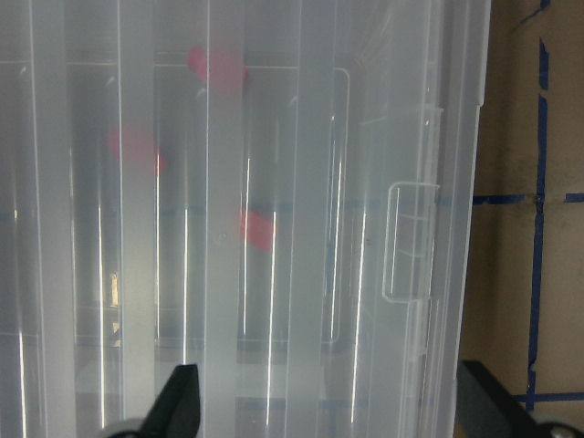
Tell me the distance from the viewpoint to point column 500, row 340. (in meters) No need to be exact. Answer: It's 0.49 m away.
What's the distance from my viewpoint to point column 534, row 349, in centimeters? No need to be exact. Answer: The camera is 50 cm from point column 534, row 349.
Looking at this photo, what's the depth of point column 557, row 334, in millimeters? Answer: Roughly 494 mm from the viewpoint.
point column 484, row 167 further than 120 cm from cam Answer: no
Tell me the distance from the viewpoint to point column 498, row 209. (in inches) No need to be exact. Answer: 19 in or so.
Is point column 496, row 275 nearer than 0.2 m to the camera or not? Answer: no
